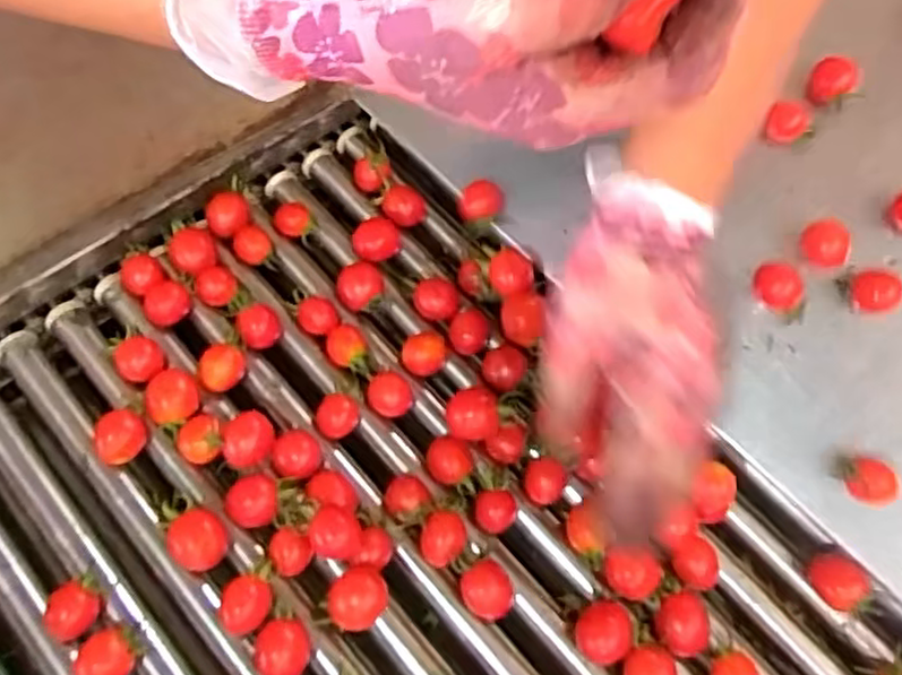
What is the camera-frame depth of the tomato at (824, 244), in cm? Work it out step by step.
Edges: (797, 244), (851, 244)
Real size across the view ~ 3.1 cm
Size in the image = 851 - 797 = 54 px
Focal length ~ 800 px
Distance from the camera = focal length * real size / size in the image = 800 * 3.1 / 54 = 45.9 cm
